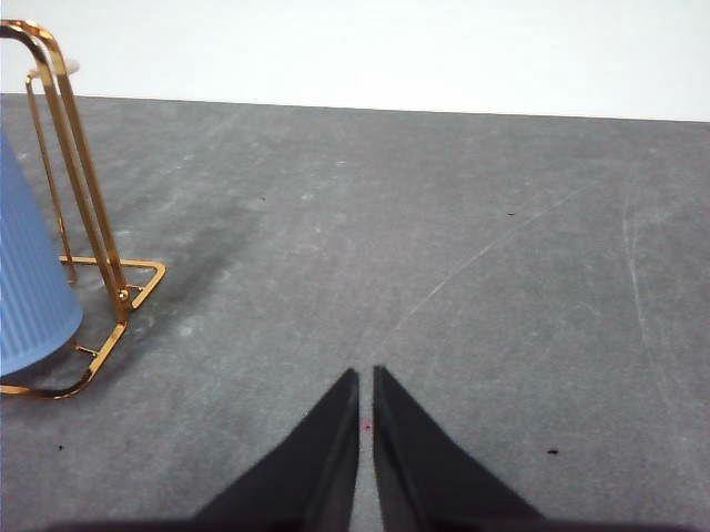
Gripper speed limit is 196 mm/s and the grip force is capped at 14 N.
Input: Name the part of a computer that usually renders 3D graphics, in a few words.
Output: The graphics processing unit (GPU)
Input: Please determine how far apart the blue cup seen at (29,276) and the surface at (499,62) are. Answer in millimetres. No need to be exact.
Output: 594 millimetres
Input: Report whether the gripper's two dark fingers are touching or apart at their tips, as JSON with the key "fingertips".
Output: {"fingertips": "apart"}
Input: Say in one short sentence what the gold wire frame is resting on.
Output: The gold wire frame is resting on the dark grey surface.
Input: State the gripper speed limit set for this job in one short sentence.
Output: The gripper speed limit is 196 mm/s.
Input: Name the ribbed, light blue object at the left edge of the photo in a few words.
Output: A blue cup, partly in view
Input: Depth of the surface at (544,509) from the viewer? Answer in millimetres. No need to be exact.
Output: 217 millimetres
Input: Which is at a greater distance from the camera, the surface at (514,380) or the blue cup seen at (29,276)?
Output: The surface at (514,380)
